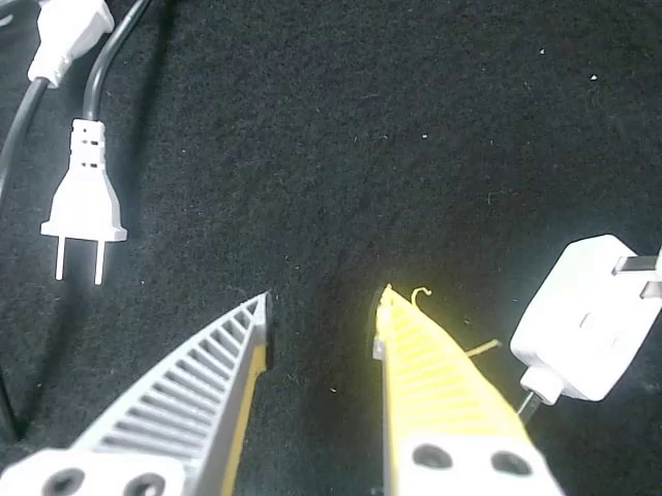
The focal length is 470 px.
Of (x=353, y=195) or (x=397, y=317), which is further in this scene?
(x=353, y=195)

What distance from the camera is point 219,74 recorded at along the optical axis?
17.8cm

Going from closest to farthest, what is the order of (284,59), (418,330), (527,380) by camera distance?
(418,330) < (527,380) < (284,59)

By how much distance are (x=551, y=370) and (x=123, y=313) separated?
0.14 meters

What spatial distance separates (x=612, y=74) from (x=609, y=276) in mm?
90

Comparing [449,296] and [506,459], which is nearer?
[506,459]

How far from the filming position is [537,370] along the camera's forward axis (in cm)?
15.0

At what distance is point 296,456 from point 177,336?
5.4 centimetres

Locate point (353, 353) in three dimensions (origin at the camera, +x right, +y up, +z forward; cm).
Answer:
(1.1, -3.8, 15.8)

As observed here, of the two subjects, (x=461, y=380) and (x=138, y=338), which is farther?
(x=138, y=338)

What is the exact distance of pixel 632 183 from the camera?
177 mm

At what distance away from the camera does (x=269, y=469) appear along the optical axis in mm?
148

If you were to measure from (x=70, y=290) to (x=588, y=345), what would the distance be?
16.6 cm

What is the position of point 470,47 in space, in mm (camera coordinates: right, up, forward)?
(60, 77, 187)

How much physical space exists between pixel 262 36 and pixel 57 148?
0.281 feet

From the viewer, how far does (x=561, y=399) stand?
0.16 meters

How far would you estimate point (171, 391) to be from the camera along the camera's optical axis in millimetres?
97

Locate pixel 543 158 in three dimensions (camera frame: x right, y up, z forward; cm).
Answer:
(8.4, 3.1, 17.8)

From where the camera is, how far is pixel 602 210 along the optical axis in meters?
0.17

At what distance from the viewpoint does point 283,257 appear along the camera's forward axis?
0.16 m

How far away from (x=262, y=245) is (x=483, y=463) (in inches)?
4.16

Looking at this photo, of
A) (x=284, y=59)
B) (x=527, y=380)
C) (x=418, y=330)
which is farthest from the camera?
(x=284, y=59)

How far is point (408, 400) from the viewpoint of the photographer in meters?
0.09
